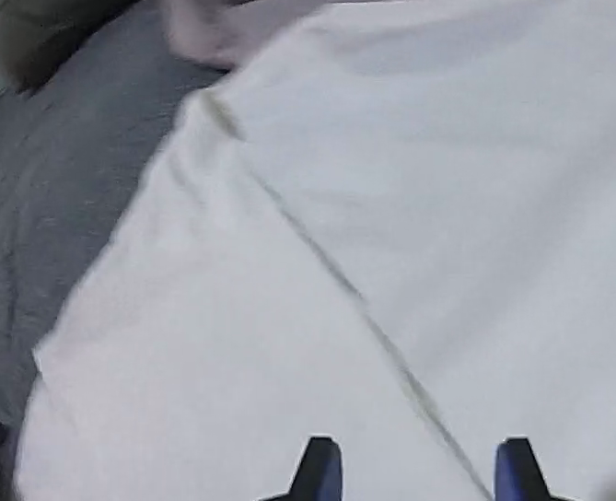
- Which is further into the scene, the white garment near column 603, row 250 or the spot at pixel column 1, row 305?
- the spot at pixel column 1, row 305
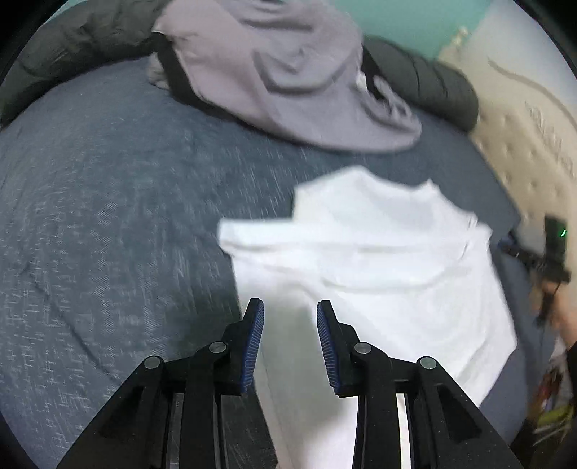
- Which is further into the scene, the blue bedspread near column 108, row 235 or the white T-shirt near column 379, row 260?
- the white T-shirt
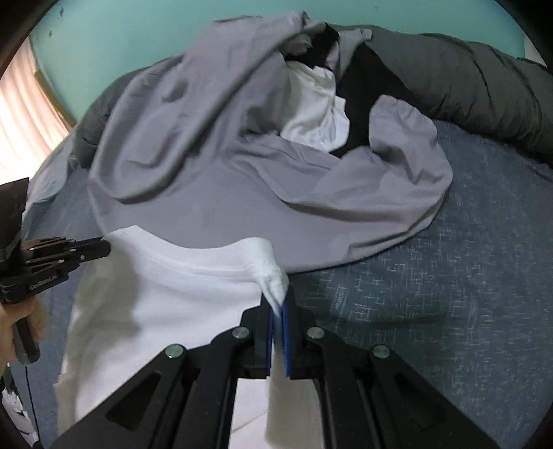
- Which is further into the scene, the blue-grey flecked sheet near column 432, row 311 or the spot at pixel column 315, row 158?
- the spot at pixel column 315, row 158
